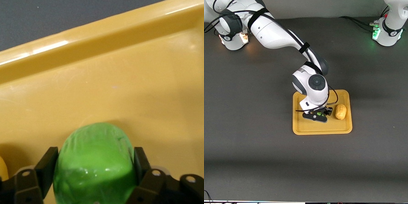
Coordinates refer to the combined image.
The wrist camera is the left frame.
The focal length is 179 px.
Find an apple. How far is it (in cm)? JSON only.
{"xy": [94, 163], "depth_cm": 11.4}
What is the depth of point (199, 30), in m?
0.172
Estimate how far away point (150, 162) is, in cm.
18.4
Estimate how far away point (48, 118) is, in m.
0.191
